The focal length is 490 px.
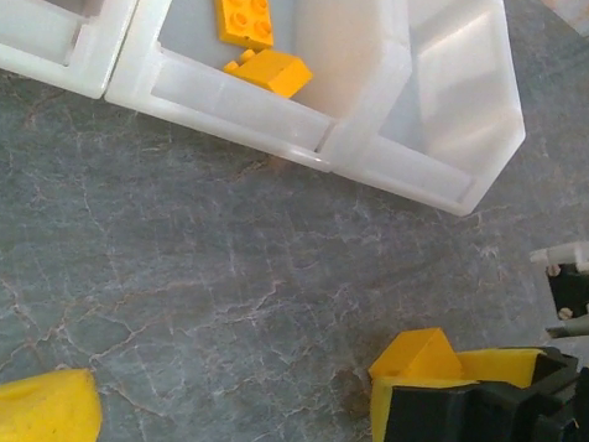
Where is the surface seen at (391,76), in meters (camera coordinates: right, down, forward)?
(0.049, -0.073, 0.240)

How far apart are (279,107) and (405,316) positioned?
159 mm

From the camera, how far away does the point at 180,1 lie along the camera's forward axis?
26.8 cm

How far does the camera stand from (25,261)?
196 millimetres

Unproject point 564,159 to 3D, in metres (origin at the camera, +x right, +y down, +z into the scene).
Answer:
(0.303, -0.069, 0.523)

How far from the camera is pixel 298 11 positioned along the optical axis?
320 mm

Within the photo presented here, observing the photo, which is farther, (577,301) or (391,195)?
(391,195)

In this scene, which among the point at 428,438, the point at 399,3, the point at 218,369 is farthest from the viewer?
the point at 399,3

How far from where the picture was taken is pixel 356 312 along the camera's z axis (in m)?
0.29

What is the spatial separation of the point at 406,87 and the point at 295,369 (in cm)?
23.5

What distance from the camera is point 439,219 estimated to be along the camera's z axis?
35.8cm

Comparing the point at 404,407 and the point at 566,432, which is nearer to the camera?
the point at 566,432

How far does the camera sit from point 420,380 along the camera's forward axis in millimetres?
230

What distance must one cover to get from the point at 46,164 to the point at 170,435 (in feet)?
0.41

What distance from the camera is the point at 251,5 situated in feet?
0.93

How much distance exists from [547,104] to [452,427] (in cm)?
46.0

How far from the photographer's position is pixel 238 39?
0.28 meters

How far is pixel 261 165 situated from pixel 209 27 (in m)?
0.08

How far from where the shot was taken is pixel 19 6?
0.573 feet

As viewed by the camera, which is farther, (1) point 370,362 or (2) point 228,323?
(1) point 370,362

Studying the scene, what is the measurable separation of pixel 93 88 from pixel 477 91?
0.25m

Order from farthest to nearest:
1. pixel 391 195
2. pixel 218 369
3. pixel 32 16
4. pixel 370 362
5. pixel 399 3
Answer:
pixel 391 195 > pixel 370 362 > pixel 399 3 > pixel 218 369 > pixel 32 16

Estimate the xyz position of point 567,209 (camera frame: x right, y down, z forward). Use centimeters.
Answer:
(28.7, -1.2, 49.1)
